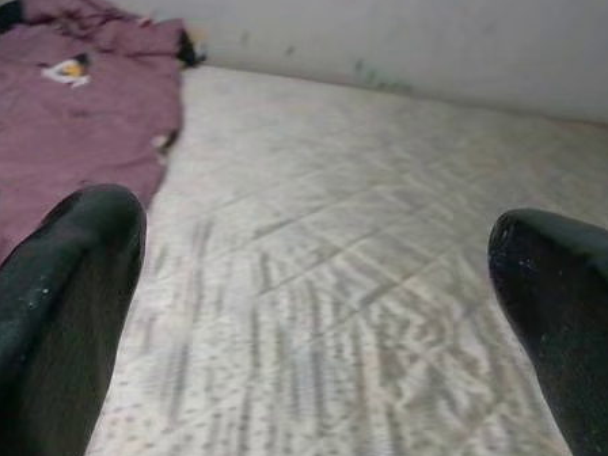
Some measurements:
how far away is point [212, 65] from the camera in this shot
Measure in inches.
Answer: 54.0
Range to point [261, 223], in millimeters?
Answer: 829
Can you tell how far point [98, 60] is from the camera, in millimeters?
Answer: 1125
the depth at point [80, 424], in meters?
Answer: 0.078
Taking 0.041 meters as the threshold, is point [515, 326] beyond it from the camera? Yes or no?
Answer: yes
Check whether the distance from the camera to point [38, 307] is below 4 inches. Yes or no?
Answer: yes
